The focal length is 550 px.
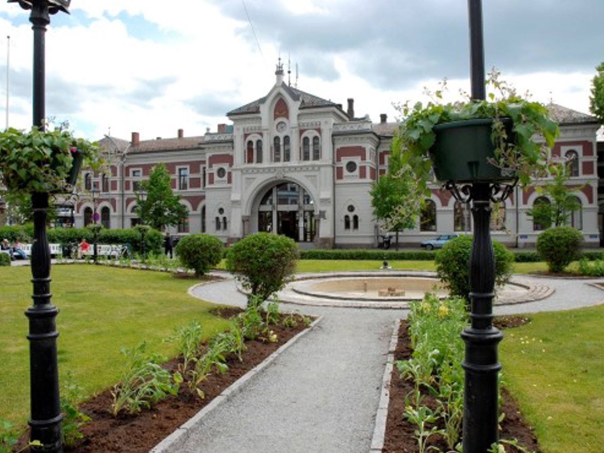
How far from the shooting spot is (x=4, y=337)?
9117 mm

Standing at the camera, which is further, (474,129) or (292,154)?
(292,154)

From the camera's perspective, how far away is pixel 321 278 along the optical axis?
21.4 meters

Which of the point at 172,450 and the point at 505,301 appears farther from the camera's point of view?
the point at 505,301

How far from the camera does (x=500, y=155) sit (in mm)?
3326

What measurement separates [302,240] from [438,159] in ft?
143

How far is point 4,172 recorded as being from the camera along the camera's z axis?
4258mm

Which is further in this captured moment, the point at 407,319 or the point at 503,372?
the point at 407,319

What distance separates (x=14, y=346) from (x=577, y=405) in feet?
25.9

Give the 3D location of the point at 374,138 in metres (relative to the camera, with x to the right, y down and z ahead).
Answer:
(5.89, -7.17, 45.13)

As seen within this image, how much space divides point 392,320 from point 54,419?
28.7 ft

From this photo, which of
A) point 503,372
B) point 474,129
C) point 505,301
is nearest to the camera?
point 474,129

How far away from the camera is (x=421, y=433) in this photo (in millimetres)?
4703

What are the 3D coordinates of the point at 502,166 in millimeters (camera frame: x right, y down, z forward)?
(1195, -356, 3305)

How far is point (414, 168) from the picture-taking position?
12.2 feet

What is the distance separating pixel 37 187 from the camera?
166 inches

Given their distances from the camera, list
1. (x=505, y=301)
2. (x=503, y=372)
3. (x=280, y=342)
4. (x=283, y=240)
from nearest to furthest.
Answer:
(x=503, y=372) < (x=280, y=342) < (x=283, y=240) < (x=505, y=301)

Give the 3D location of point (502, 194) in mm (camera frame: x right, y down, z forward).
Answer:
(1329, -214, 3682)

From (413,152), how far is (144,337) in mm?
7266

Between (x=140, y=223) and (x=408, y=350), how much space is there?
43.5 m

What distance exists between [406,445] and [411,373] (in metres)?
2.11

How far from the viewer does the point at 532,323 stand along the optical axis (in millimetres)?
11287

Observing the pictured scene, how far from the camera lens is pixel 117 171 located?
5374 cm
